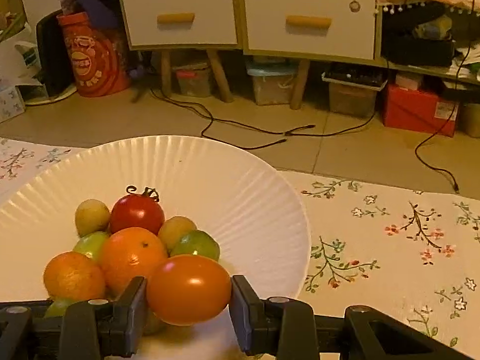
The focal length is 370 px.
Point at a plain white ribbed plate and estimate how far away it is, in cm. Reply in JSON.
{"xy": [233, 196], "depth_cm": 24.9}
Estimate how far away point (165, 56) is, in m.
1.141
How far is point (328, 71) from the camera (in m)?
0.951
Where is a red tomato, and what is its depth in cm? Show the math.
Position in the image: (136, 209)
Edges: (111, 213), (164, 214)
Span in the image = sqrt((164 - 111)**2 + (214 - 213)**2) = 53 px
Actual span ~ 3.4 cm
Depth = focal length * actual span / span in the image = 370 * 3.4 / 53 = 23.7 cm
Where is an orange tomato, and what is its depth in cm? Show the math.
Position in the image: (189, 288)
Edges: (188, 254), (188, 324)
Span in the image = 324 - 254 = 70 px
Actual span ~ 2.7 cm
Depth = focal length * actual span / span in the image = 370 * 2.7 / 70 = 14.3 cm
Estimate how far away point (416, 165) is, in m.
0.798
